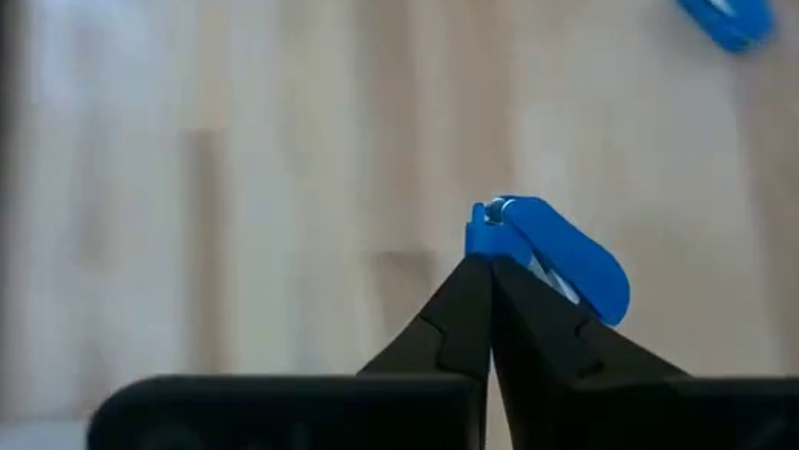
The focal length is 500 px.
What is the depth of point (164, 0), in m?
0.33
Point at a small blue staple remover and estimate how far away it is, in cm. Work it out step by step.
Pixel: (519, 229)
Endpoints: (472, 210), (629, 289)
Size in the image = √((629 - 472)² + (289 - 210)²) = 176 px
Actual size ≈ 4.3 cm
Depth = focal length · actual size / size in the image = 500 · 4.3 / 176 = 12.2 cm
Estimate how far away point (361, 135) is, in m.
0.26
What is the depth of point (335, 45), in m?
0.27
